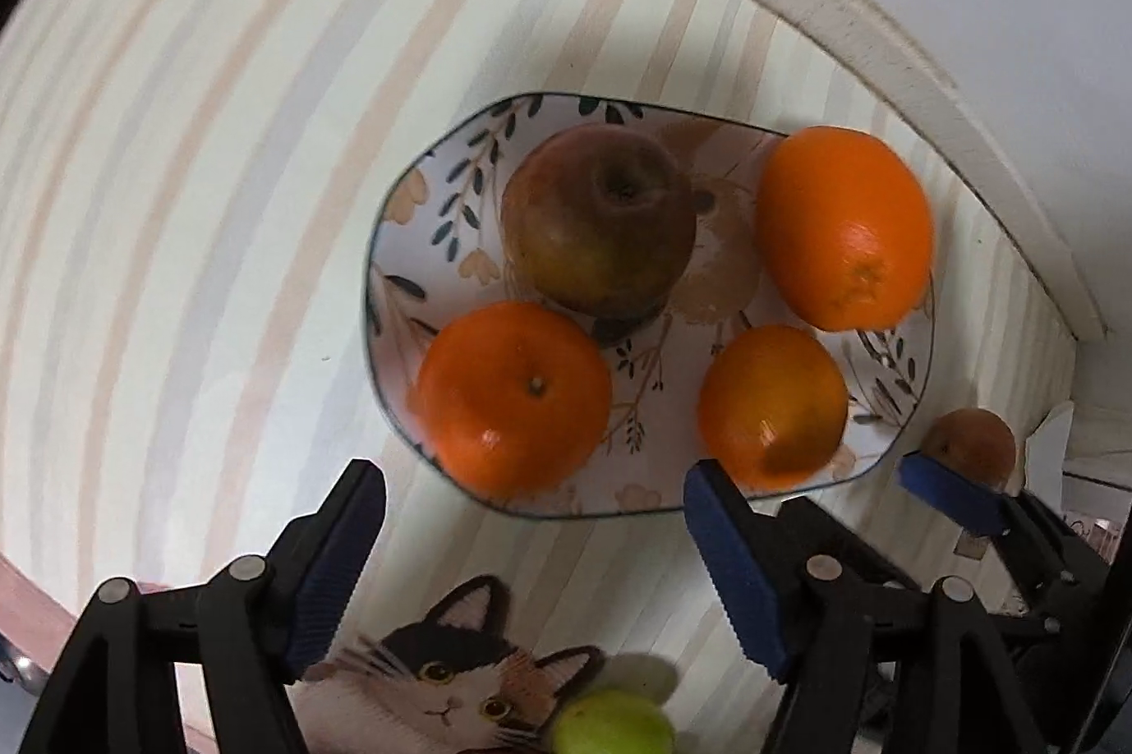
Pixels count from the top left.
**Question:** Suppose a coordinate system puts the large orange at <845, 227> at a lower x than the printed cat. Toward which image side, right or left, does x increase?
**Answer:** left

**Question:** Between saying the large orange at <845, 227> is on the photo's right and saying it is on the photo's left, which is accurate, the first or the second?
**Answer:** the first

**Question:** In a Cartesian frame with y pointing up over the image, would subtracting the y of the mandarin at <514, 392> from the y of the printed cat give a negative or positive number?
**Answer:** negative

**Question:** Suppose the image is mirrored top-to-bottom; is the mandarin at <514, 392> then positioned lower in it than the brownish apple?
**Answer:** no

